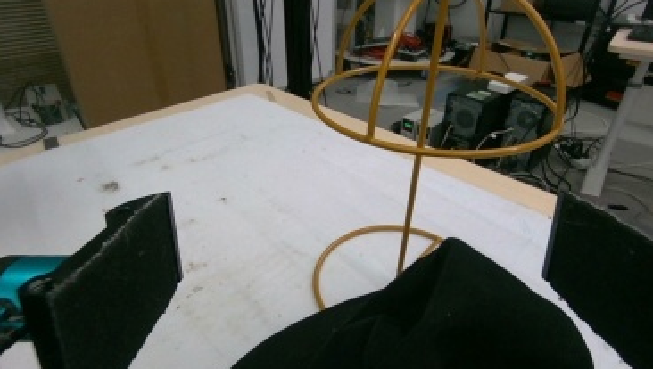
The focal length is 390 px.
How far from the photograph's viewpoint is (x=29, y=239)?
1.342 ft

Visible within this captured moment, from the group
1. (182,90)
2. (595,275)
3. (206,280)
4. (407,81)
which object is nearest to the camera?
(595,275)

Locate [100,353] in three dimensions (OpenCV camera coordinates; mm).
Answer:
(-35, 27, 60)

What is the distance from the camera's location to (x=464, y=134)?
165.9 centimetres

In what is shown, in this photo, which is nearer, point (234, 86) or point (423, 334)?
point (423, 334)

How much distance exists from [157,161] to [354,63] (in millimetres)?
2599

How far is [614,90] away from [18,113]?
3.496 m

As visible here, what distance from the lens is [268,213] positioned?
45.0cm

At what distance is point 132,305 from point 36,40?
285.9cm

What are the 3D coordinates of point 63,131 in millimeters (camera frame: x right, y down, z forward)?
(-1343, -273, 1946)

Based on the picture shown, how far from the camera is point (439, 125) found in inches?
69.25

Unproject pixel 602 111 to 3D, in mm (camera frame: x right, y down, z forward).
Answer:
(1699, -451, 2412)

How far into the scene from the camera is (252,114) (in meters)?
0.705

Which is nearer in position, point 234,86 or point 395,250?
point 395,250

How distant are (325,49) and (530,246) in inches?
93.08

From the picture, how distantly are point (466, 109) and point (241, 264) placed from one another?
1.449 metres

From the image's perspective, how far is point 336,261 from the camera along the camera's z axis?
0.381 meters

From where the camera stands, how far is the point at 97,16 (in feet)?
5.610

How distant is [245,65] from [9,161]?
167.7 centimetres

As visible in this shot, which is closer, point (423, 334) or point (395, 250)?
point (423, 334)

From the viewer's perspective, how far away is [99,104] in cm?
187.4

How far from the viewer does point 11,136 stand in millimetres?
1882

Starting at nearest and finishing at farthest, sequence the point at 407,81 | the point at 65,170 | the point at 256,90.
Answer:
the point at 65,170 < the point at 256,90 < the point at 407,81
